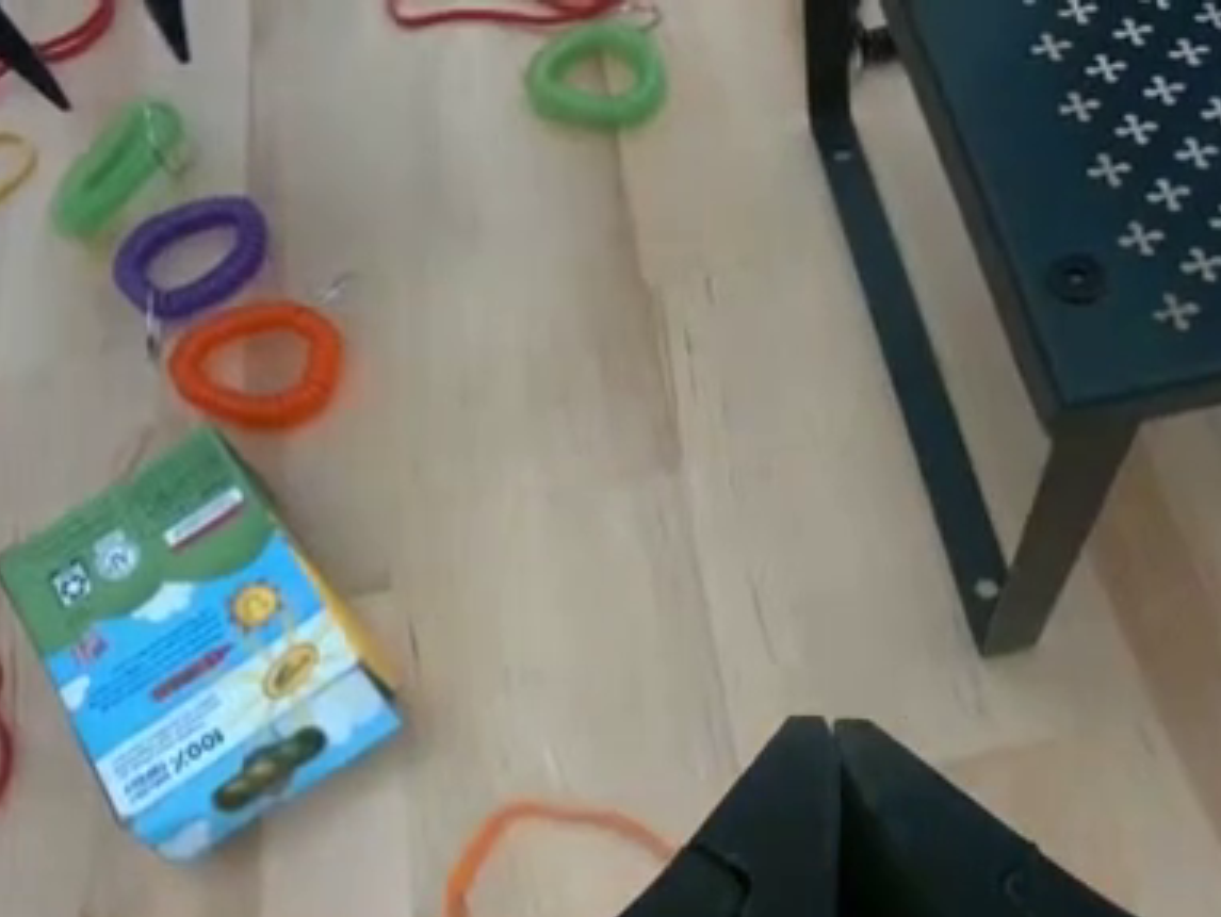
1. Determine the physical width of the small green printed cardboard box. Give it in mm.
74
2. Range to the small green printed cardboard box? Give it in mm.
275
